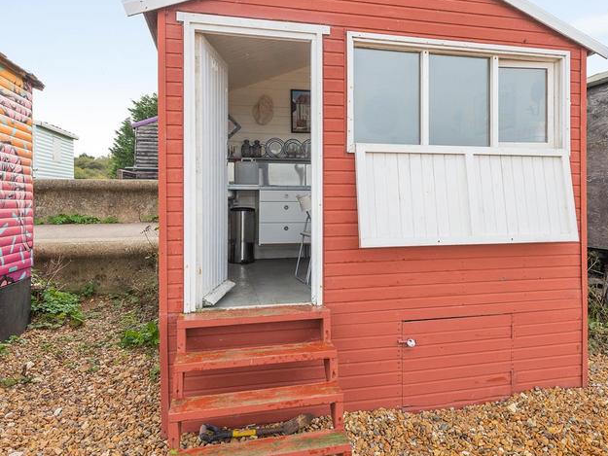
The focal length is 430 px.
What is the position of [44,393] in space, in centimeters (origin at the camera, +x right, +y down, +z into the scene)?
(-232, 149, 434)

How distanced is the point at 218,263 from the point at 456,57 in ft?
9.01

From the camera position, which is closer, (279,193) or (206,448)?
(206,448)

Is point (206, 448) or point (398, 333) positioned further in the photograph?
point (398, 333)

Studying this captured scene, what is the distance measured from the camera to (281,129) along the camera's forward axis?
240 inches

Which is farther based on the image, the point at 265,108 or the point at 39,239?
the point at 39,239

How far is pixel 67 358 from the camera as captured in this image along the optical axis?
16.6ft

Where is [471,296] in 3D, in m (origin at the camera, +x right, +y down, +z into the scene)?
(1.45, 0.58, 3.56)

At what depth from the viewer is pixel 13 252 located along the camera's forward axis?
212 inches

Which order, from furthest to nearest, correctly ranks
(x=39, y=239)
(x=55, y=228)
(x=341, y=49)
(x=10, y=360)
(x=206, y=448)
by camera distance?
(x=55, y=228), (x=39, y=239), (x=10, y=360), (x=341, y=49), (x=206, y=448)

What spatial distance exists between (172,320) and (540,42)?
12.5 ft

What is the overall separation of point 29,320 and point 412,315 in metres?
4.98

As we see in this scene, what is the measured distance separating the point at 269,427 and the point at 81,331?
3.50 metres

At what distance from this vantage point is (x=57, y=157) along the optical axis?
59.3 feet

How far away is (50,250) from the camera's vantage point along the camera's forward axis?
22.6ft

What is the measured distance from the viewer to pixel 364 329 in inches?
138

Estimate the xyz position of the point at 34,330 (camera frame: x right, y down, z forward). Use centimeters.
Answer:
(-325, 123, 582)

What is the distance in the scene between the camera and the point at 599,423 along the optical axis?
3215mm

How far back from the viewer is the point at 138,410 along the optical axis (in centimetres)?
386

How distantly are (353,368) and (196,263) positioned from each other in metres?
1.49

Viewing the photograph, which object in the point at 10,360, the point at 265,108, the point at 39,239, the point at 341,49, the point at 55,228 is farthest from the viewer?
the point at 55,228

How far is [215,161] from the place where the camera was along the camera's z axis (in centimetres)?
375

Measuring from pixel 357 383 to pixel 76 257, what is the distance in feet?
17.3
